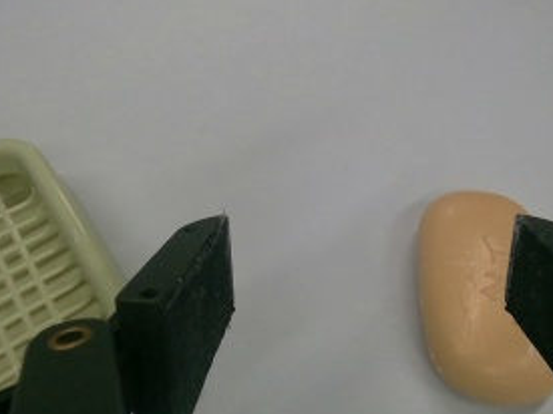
Distance from camera to point (503, 23) minus distance to point (443, 203): what is it?
A) 5.3 cm
B) 43.8 cm
C) 21.6 cm
D) 10.7 cm
D
What distance separates point (238, 69) from the camera?
A) 44.5 cm
B) 27.2 cm
B
What's the spatial distance between point (503, 23) and point (429, 171)?
A) 15.5 cm
B) 31.7 cm
A
Tell me how far into the scene point (429, 171) sits, measured from the camera.
A) 47.1 cm
B) 22.2 cm
B
does the camera sit more than 34 cm from point (216, 159)
A) Yes
B) No
B
How far is point (165, 91) from me, looking through this camera?
A) 12.1 cm
B) 26.3 cm
C) 57.2 cm
B
What is the distance between the camera and point (123, 17)?
A) 15.3 cm
B) 30.5 cm
B
How far does point (238, 69) sit from point (123, 17)?
A) 29.9 cm
B) 9.4 cm
C) 13.9 cm
D) 20.4 cm
B
